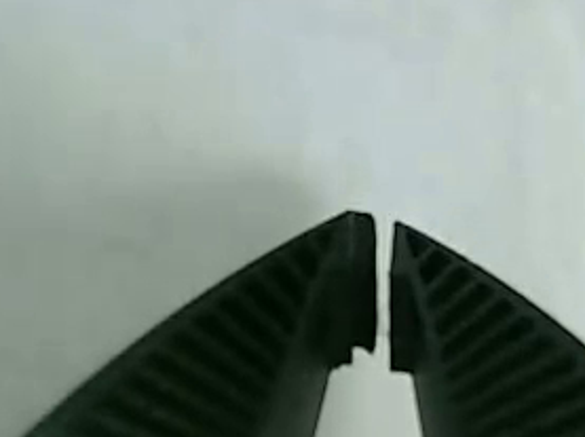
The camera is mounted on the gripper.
Which is the more faraway one, the point at [478, 273] or the point at [334, 70]?
the point at [334, 70]
How do the point at [47, 127] and the point at [573, 362] compare, which is closer to the camera?
the point at [573, 362]
Depth reading at the point at [271, 328]? No need to be exact.
109 millimeters
Work out how far the point at [260, 412] is from the camera's viewpoint. No need to be exact.
98 millimeters
How far into the scene is the point at [575, 210], counting from the camera? No need to be exact.
141 millimeters
Give the 3D distance separating the point at [334, 70] and the point at [573, 362]. No need to be exact.
60 millimeters
